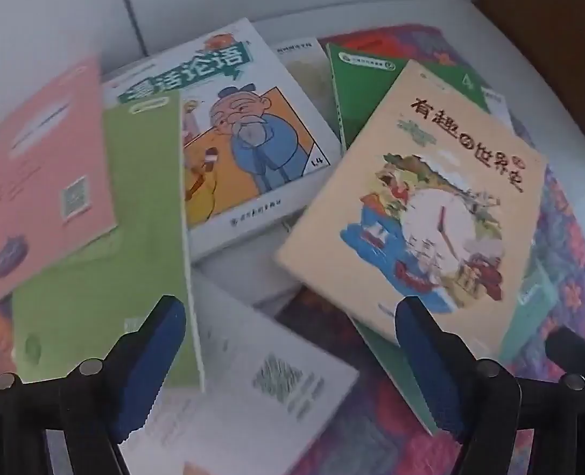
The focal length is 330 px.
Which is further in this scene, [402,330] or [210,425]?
[210,425]

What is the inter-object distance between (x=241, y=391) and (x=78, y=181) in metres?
0.194

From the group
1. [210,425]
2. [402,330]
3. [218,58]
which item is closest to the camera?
[402,330]

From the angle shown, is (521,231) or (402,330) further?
(521,231)

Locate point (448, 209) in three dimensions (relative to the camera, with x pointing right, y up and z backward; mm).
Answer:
(115, 19, -227)

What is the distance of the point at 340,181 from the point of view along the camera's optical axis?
22.1 centimetres

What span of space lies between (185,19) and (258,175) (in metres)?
0.194

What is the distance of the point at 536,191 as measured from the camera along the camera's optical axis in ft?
0.802

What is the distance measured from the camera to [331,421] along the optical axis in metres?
0.192

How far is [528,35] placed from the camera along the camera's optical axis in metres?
0.310

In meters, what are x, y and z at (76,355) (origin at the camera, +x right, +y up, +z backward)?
(-0.146, -0.083, -0.182)

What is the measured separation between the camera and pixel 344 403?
0.196 metres

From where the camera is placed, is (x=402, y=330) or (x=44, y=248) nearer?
(x=402, y=330)

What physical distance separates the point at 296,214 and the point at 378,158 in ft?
0.243

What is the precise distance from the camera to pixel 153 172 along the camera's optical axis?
21.4cm

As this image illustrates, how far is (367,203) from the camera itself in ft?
0.719

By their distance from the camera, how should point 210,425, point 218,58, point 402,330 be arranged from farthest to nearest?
1. point 218,58
2. point 210,425
3. point 402,330

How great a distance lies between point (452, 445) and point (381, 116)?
258mm

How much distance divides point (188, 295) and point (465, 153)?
0.237m

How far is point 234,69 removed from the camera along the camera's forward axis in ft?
0.805

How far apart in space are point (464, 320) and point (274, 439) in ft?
0.495

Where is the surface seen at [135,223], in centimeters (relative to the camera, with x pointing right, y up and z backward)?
(-10.4, 0.8, -20.4)

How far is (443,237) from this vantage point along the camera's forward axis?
0.723ft
